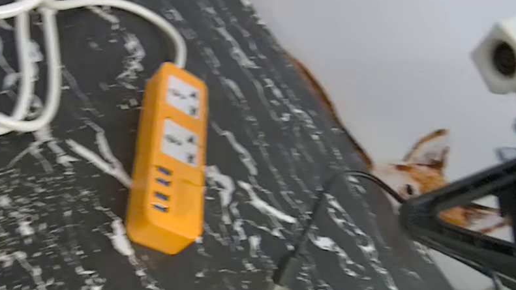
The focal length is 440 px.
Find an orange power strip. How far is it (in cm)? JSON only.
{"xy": [168, 171], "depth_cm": 34.1}
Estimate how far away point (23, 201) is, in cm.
29.7
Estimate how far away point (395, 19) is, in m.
0.555
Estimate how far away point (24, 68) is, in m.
0.333
